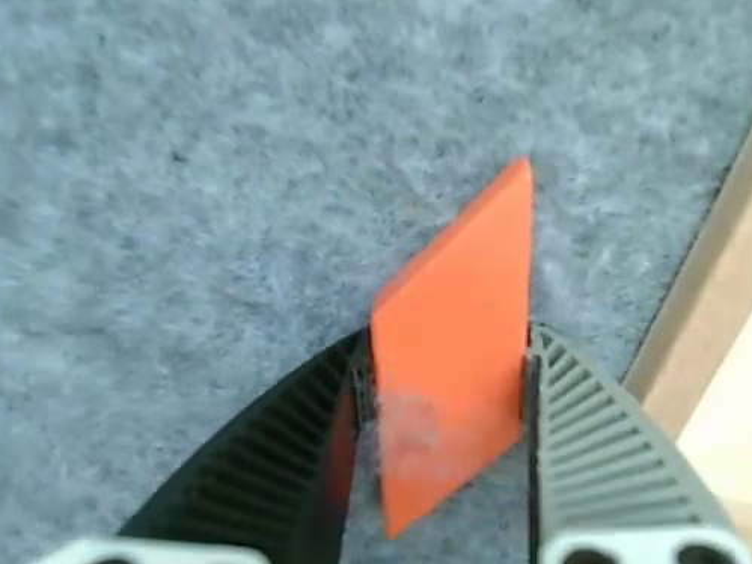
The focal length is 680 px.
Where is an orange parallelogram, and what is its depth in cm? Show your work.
Pixel: (449, 318)
Opposite edges: (373, 344), (525, 350)
Size in pixels = √((525 − 373)² + (350 − 344)²) = 152 px
Real size ≈ 2.5 cm
Depth = focal length × real size ÷ size in pixels = 680 × 2.5 ÷ 152 = 11.2 cm
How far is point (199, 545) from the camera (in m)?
0.08
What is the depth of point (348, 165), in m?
0.11
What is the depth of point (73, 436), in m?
0.13
